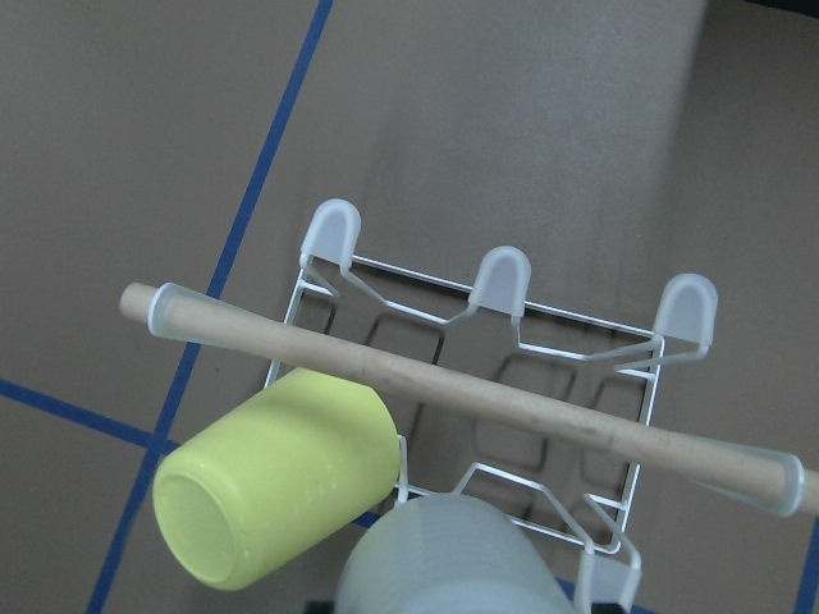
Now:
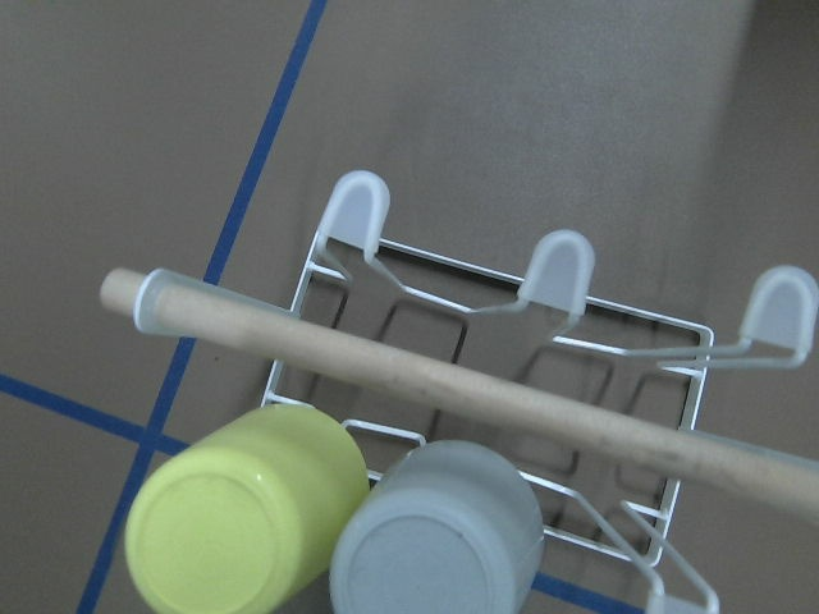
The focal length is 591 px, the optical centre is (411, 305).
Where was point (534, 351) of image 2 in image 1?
[504, 358]
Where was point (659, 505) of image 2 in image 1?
[620, 498]
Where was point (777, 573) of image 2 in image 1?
[729, 558]
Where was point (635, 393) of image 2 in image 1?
[596, 394]
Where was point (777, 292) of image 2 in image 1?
[682, 295]
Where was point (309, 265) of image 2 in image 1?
[300, 283]
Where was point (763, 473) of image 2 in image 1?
[665, 444]
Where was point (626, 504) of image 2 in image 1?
[588, 496]
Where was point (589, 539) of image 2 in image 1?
[554, 529]
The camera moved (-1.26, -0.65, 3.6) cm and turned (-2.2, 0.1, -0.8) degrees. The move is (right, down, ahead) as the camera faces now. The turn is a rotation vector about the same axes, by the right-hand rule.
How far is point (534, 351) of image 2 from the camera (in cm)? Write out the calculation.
Same point in image 1: (504, 358)
Lens distortion: small
Without the rotation = (504, 358) rotated by (2.2, -0.1, 0.8) degrees = (502, 336)
Parallax in x = 502 - 534 = -32 px
Pixels from centre = 502 - 411 = 91 px
Depth = (focal length * move right - pixels from centre * move ahead) / parallax = (591 * (-1.26) - 91 * 3.6) / (-32) = (-744.66 - 327.6) / (-32) = -1072.26 / (-32) = 33.5 cm
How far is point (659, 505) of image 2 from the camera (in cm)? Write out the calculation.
Same point in image 1: (620, 498)
Lens distortion: small
Without the rotation = (620, 498) rotated by (2.2, -0.1, 0.8) degrees = (614, 476)
Parallax in x = 614 - 659 = -45 px
Pixels from centre = 614 - 411 = 203 px
Depth = (focal length * move right - pixels from centre * move ahead) / parallax = (591 * (-1.26) - 203 * 3.6) / (-45) = (-744.66 - 730.8) / (-45) = -1475.46 / (-45) = 32.8 cm
